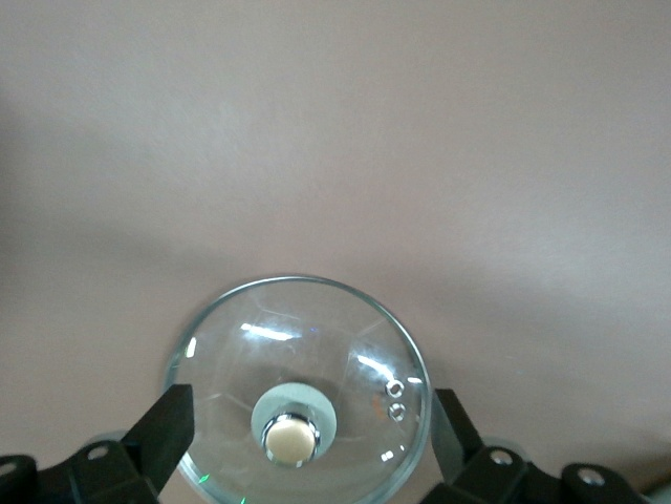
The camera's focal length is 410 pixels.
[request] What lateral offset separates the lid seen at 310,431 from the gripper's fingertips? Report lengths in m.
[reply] left by 0.011 metres
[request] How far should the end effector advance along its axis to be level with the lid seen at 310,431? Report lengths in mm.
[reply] 137 millimetres
